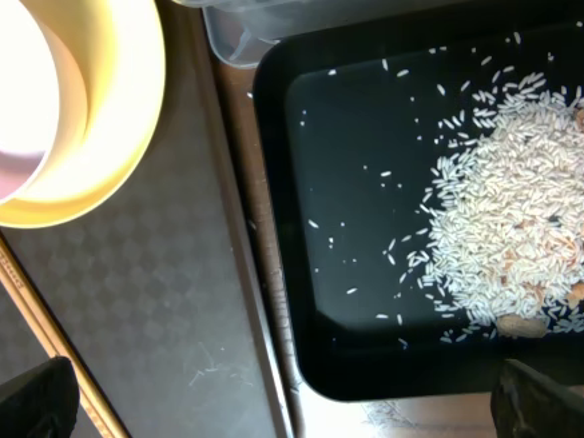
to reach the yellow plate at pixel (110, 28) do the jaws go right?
No
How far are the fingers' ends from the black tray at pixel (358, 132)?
18.2 cm
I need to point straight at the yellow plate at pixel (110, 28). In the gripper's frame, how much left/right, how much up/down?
9.8 cm to the left, then 7.8 cm up
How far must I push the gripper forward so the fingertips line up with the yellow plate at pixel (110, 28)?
20.3 cm
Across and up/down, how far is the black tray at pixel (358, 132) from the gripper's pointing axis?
4.4 cm to the right, then 2.4 cm up
